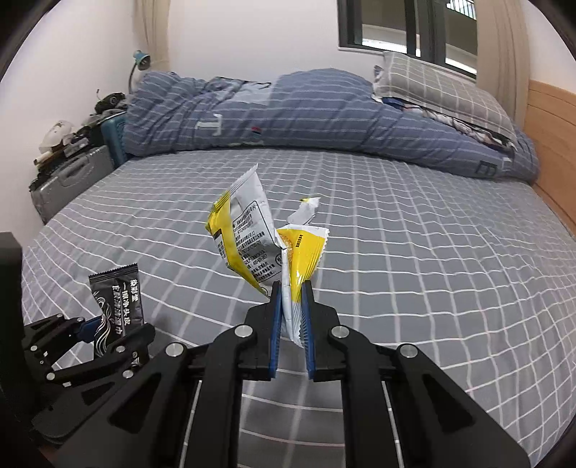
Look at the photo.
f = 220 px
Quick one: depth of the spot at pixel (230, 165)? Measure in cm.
67.2
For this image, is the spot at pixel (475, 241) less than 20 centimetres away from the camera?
Nope
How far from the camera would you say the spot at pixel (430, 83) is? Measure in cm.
59.3
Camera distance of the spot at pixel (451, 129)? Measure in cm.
60.0
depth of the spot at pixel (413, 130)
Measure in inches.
24.1
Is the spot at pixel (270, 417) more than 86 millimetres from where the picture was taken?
Yep
